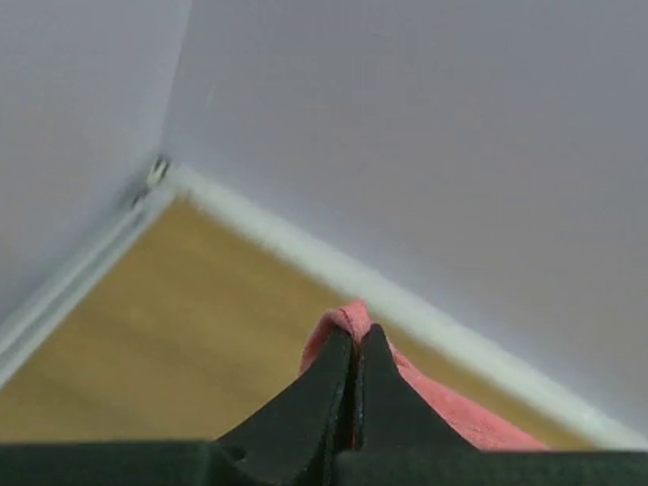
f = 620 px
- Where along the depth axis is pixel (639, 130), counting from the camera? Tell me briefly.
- Approximately 491mm.
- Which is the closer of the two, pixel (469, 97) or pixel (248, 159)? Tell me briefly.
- Going with pixel (469, 97).
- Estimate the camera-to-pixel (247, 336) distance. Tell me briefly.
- Roughly 609mm from the viewpoint.
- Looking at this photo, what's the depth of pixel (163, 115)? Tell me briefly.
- Close to 668mm.
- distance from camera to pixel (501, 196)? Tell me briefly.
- Close to 592mm.
